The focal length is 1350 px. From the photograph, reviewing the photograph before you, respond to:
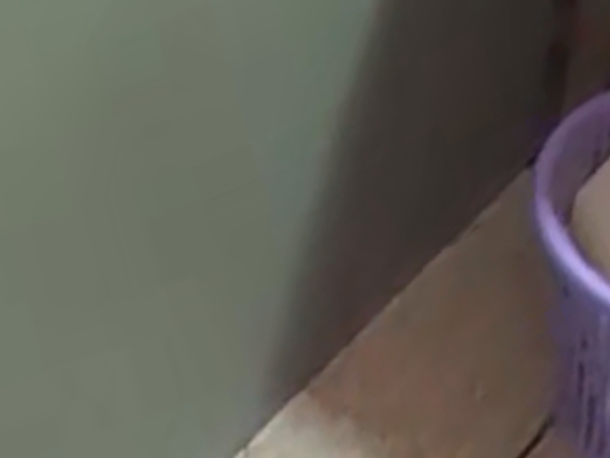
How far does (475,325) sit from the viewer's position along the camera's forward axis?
4.508ft

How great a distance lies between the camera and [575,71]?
1.33 meters

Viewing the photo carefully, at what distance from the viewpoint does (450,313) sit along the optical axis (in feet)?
4.57

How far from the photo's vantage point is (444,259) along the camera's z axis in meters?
1.43

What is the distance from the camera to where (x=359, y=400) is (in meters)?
1.31

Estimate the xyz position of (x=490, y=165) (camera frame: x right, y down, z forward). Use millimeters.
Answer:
(192, -66, 1384)

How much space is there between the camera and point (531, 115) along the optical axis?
1342 millimetres

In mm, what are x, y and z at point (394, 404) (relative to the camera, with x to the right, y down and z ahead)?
(87, 170, 1306)

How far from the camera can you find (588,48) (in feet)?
4.33

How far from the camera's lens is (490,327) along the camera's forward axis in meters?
1.36

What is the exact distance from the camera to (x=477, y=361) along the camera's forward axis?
1.34m
